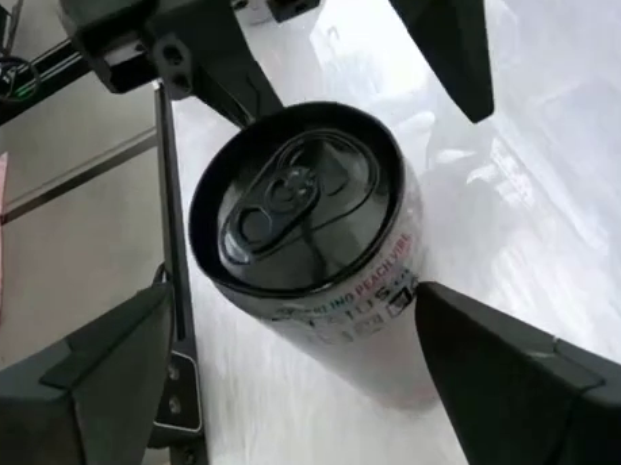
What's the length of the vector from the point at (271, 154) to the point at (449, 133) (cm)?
20.0 centimetres.

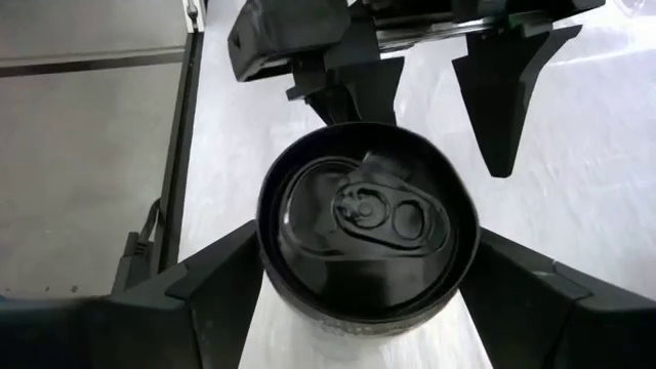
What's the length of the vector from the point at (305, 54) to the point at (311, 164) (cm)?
4.8 centimetres.

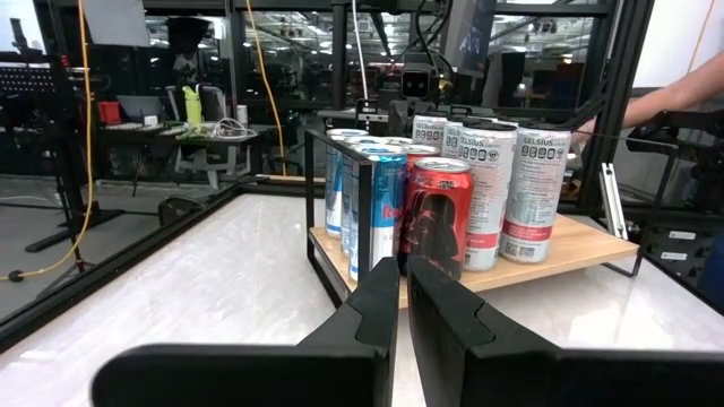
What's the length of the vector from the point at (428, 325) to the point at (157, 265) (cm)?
49.7 centimetres.

